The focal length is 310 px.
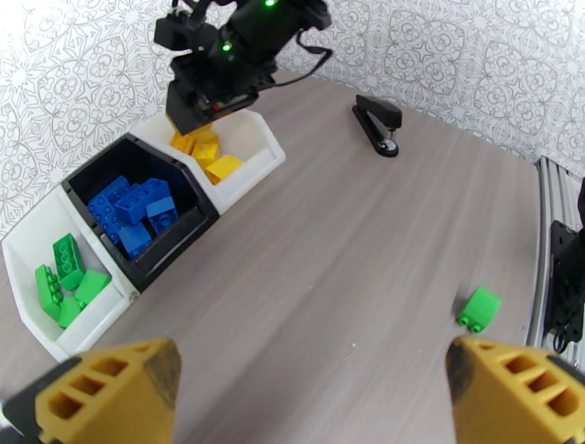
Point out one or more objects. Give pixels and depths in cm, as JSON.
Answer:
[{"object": "green bricks", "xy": [66, 282], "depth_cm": 23.2}, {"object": "black bin", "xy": [172, 253], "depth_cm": 27.8}, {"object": "black stapler", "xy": [384, 112], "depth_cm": 41.3}, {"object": "blue bricks", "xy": [131, 209], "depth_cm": 28.2}]

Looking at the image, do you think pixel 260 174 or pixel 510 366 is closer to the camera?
pixel 510 366

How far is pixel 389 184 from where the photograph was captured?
39.6 cm

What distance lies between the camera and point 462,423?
70 mm

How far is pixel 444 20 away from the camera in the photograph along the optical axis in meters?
0.461

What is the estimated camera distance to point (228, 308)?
0.899ft

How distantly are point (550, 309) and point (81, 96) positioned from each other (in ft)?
2.540

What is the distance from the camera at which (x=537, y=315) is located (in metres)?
0.256

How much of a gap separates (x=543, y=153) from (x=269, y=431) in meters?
0.674

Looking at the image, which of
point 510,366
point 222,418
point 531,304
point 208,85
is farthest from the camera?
point 531,304

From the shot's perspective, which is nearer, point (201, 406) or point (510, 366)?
point (510, 366)

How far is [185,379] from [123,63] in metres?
0.535

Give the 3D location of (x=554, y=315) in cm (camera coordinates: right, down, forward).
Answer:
(28.8, 12.0, 24.3)

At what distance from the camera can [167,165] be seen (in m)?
0.307

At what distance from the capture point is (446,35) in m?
0.480

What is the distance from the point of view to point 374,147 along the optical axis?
17.77 inches

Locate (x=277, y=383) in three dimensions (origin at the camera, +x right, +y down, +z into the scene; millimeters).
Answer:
(-24, 144, 226)

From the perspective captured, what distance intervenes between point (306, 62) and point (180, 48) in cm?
50.9
